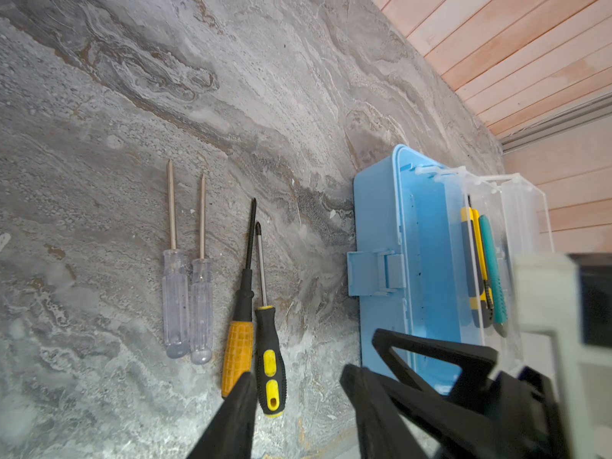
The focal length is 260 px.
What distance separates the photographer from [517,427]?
120 millimetres

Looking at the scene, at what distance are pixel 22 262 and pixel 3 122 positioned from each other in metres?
0.083

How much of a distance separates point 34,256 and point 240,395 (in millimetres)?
173

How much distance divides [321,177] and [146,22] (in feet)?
0.680

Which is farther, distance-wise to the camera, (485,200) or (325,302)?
(485,200)

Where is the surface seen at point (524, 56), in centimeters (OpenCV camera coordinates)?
(46.3, -34.3, 55.8)

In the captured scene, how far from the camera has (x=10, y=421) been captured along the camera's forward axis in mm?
142

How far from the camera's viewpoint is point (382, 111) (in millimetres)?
411

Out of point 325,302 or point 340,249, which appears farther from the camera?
point 340,249

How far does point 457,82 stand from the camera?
62.5 cm

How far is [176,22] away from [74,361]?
0.878 feet

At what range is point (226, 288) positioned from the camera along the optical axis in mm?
226

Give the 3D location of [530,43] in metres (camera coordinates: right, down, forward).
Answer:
(0.454, -0.351, 0.534)

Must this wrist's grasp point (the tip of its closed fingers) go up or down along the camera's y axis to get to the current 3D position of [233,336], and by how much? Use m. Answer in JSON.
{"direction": "down", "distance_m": 0.028}

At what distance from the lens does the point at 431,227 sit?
377mm

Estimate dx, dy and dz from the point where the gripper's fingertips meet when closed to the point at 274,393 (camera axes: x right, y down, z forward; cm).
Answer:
(-2.5, 7.5, 11.8)

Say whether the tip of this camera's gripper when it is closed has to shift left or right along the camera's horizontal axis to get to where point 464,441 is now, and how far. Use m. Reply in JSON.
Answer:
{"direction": "right", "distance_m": 0.070}

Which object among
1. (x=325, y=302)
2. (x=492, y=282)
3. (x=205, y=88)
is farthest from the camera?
(x=492, y=282)

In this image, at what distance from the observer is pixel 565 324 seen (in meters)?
0.104

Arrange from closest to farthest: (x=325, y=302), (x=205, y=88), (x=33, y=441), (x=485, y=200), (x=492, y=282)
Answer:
1. (x=33, y=441)
2. (x=205, y=88)
3. (x=325, y=302)
4. (x=492, y=282)
5. (x=485, y=200)

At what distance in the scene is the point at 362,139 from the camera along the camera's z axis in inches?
14.60

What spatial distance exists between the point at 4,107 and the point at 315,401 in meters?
0.323

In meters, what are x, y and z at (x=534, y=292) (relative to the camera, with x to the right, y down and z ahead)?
(0.098, 0.025, 0.110)

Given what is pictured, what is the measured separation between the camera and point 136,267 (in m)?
0.190

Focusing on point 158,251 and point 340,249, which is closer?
point 158,251

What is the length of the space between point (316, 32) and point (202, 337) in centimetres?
36.9

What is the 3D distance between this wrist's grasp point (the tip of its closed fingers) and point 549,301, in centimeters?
10.6
